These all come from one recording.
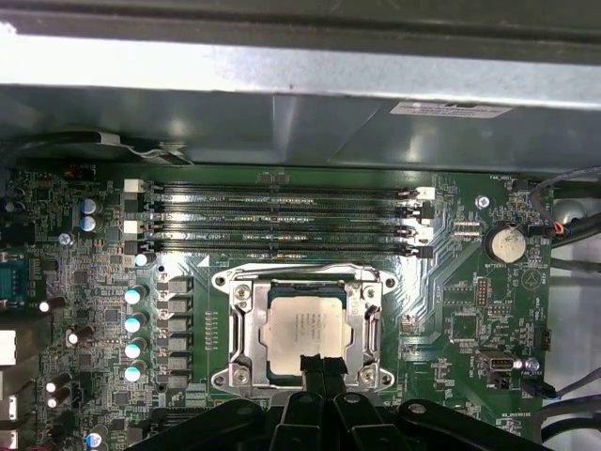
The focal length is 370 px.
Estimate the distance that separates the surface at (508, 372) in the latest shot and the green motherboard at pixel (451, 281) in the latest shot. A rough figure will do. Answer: About 7 cm
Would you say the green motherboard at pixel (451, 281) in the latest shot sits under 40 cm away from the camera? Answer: Yes
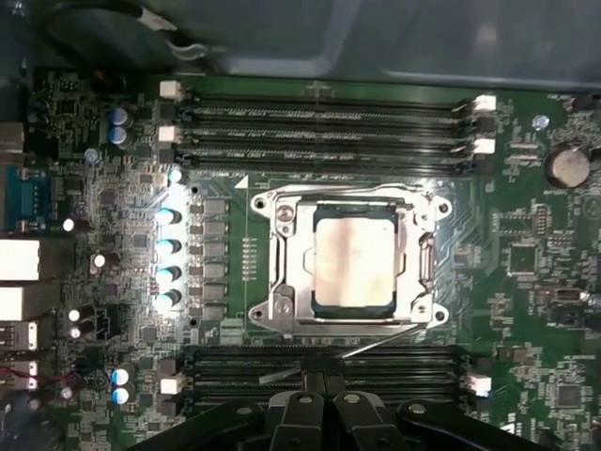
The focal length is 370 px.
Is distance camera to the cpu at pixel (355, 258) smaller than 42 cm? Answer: Yes
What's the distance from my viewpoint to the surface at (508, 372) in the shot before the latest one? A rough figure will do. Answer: About 22 cm
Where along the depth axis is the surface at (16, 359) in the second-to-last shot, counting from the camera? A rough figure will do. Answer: About 17 cm
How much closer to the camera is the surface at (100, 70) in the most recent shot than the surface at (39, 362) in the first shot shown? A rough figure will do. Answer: 3 cm
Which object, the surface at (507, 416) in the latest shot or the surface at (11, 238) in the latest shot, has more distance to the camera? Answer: The surface at (507, 416) in the latest shot
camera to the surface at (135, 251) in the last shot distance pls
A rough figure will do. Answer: About 19 cm
